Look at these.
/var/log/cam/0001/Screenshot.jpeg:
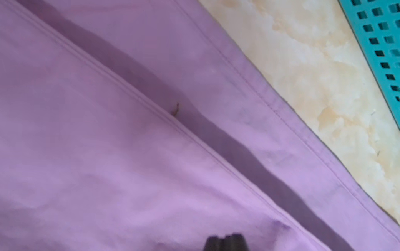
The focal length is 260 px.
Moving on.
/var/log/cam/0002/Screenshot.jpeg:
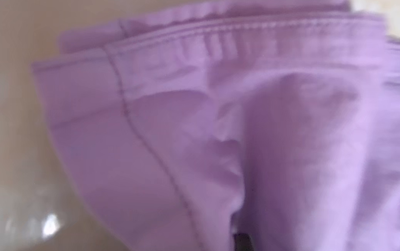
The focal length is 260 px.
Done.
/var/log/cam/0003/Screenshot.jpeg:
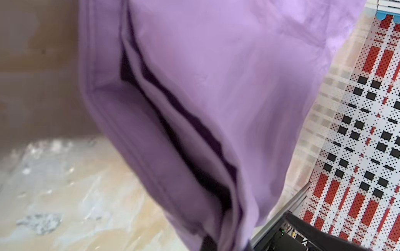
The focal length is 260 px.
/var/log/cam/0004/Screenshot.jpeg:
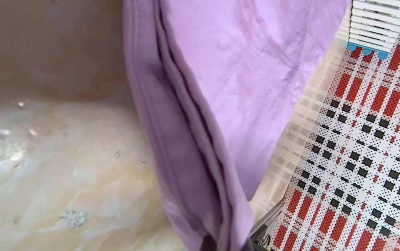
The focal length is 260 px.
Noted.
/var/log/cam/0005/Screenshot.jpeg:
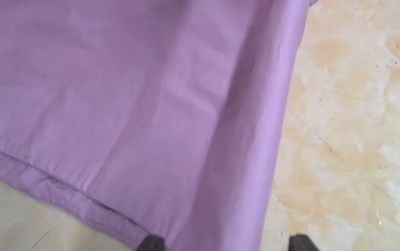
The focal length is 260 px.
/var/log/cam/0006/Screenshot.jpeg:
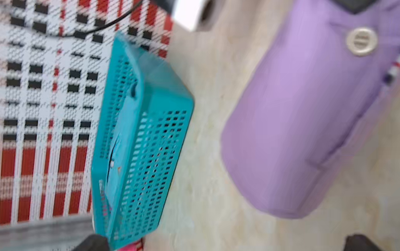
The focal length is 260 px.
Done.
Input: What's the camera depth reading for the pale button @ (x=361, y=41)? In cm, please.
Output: 13.0
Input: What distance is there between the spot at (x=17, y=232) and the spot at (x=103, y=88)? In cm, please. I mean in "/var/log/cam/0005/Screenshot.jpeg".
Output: 13.7
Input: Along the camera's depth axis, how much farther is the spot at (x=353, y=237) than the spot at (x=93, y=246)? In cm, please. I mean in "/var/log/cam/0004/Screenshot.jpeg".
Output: 56.3
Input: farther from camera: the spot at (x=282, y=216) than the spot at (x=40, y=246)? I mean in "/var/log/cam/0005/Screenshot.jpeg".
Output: no
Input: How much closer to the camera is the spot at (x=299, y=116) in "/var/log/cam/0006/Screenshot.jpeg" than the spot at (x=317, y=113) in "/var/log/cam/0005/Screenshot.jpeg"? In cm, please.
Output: 4.4
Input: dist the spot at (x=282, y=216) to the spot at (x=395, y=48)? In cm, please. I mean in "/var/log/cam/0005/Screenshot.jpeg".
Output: 15.3
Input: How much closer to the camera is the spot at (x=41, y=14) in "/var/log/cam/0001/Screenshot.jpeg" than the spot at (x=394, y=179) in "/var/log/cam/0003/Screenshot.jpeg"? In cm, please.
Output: 51.9
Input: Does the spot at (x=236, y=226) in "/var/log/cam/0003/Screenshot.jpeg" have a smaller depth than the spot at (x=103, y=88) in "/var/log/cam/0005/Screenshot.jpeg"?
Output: yes
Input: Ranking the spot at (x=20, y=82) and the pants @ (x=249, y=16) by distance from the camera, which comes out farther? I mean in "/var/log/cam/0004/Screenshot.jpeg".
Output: pants @ (x=249, y=16)
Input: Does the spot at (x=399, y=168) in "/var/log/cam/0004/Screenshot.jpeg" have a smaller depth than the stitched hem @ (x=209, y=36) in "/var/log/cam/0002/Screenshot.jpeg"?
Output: no
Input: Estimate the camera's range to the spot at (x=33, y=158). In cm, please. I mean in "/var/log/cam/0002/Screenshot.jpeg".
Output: 10.0
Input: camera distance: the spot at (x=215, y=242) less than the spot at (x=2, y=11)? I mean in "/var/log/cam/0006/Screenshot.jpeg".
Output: yes
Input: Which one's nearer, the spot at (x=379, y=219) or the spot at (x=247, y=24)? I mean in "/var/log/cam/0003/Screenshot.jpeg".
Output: spot at (x=247, y=24)
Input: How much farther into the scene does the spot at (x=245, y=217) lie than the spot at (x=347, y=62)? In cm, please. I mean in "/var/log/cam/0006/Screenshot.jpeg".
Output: 17.6
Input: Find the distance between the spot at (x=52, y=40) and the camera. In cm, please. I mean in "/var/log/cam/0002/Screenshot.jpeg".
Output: 9.2
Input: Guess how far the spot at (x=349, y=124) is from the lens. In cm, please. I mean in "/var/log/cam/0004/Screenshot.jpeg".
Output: 72.3
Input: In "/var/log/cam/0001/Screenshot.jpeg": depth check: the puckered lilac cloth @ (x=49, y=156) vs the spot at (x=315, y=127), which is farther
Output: spot at (x=315, y=127)
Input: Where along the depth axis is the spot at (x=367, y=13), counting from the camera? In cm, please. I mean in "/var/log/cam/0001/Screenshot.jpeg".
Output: 16.5
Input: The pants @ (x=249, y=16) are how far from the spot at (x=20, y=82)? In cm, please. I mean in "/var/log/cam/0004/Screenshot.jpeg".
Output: 10.1
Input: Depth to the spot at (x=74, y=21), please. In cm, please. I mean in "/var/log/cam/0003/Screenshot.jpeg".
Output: 8.3
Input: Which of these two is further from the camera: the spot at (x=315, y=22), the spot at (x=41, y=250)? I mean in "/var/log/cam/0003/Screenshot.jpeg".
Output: spot at (x=315, y=22)
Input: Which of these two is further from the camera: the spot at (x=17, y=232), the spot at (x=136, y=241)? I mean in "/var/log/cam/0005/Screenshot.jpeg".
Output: spot at (x=17, y=232)
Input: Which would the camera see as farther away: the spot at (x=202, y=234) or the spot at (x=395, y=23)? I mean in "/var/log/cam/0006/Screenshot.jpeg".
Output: spot at (x=202, y=234)
